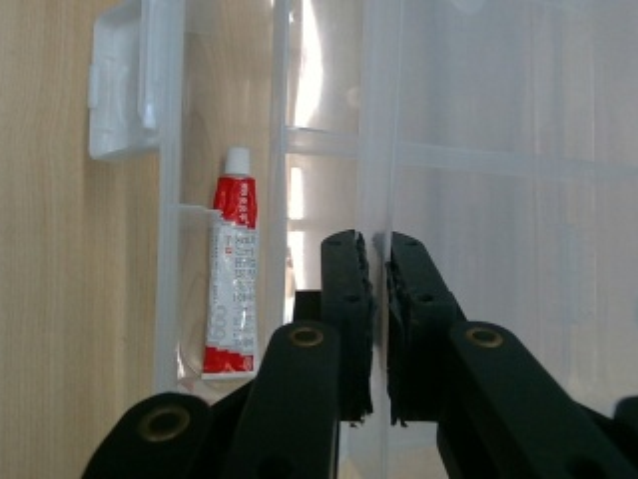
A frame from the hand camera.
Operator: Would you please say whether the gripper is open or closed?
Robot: Nearly closed
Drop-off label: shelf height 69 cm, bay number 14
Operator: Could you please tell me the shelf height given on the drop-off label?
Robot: The shelf height on the label is 69 cm.
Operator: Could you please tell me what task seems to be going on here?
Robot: The gripper seems to be handling a clear plastic compartment box, perhaps to open or close its lid.
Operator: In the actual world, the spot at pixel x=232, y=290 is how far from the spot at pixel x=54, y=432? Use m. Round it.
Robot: around 0.12 meters
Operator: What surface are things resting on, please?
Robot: A light wood-grain surface
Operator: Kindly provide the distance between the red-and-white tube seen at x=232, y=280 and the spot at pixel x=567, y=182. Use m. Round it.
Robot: around 0.19 meters
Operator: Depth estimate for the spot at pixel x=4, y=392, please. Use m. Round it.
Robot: around 0.23 meters
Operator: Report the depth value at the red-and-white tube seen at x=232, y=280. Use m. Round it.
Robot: around 0.25 meters
